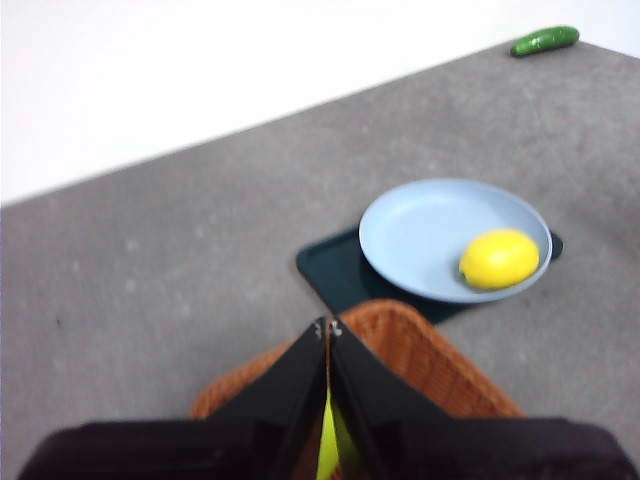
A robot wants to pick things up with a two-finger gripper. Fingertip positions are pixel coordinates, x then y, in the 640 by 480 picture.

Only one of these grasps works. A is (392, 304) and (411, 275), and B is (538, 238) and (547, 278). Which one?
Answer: A

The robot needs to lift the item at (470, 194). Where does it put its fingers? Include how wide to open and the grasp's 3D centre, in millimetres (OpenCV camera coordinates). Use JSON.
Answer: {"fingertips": [[461, 242], [496, 303]], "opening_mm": 88, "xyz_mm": [152, 31, 459]}

